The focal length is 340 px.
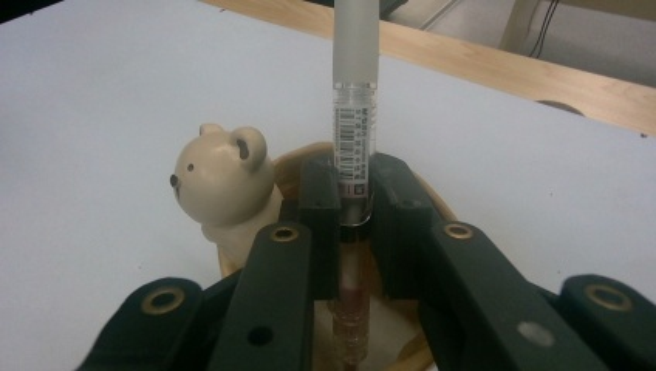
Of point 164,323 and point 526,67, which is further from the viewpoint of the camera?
point 526,67

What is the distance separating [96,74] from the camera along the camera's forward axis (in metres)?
0.307

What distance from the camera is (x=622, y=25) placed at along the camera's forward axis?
68.50 inches

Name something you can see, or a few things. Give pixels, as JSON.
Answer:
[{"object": "holder", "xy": [299, 159]}, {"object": "pen", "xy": [353, 130]}]

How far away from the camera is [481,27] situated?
5.759 ft

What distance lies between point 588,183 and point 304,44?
25.6cm

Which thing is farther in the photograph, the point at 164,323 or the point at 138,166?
the point at 138,166

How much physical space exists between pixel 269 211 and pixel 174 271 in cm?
11.7

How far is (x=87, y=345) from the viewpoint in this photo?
153 mm

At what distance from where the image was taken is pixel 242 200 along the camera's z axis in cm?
8.3

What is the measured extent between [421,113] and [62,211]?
0.807 ft

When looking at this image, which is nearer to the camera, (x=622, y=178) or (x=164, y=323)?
(x=164, y=323)

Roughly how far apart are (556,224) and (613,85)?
8.02 inches

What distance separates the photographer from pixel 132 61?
32.0 cm

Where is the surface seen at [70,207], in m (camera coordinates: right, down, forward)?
(-0.158, 0.014, 0.206)

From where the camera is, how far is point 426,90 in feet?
0.879

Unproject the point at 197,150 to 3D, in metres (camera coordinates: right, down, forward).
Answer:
(-0.032, -0.009, 0.083)

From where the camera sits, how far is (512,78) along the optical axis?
0.309m
